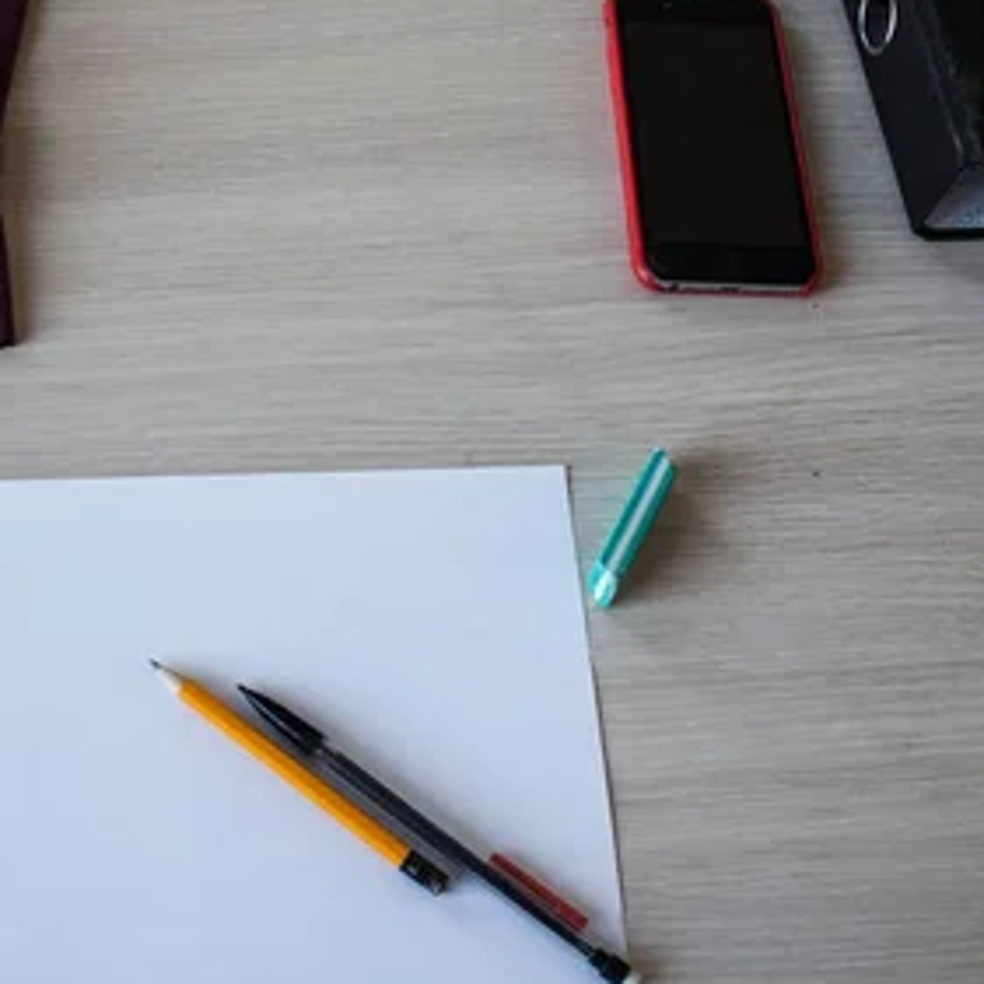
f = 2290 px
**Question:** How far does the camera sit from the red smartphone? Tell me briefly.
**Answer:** That's 84.7 centimeters.

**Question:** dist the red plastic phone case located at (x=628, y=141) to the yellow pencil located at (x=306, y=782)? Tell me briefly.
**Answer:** Roughly 27.3 centimeters.

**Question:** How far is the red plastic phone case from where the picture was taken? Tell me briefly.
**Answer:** I'd say 84.7 centimeters.

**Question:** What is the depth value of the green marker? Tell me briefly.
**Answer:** Approximately 77.1 centimeters.

